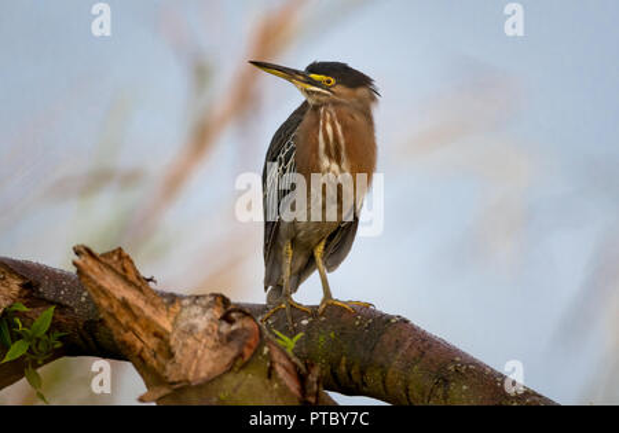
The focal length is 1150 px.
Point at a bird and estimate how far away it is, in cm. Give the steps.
Location: (326, 157)
Endpoints: (290, 327), (337, 63)
Size in the image = √((337 - 290)² + (327 - 63)²) = 268 px
True size ≈ 28.0 cm
Distance from the camera = focal length × true size / size in the image = 1150 × 28.0 / 268 = 120.1 cm
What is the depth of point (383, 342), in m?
0.923
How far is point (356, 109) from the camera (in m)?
1.212
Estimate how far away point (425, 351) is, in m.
0.901
